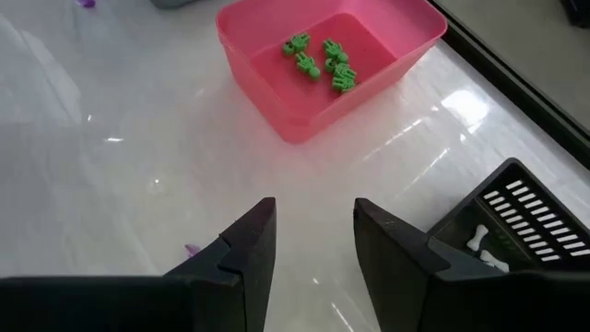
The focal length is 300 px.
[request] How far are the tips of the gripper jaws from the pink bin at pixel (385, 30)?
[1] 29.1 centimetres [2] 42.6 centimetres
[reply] 1
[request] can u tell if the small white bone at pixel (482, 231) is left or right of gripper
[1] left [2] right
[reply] 2
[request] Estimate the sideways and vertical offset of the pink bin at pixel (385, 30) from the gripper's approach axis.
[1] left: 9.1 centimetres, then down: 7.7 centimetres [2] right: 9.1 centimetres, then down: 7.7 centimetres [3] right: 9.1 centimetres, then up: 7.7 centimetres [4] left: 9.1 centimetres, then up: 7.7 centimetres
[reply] 3
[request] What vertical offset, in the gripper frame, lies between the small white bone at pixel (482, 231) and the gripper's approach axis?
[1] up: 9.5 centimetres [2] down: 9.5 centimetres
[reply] 2
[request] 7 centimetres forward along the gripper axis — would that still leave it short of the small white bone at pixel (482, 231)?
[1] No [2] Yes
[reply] 2
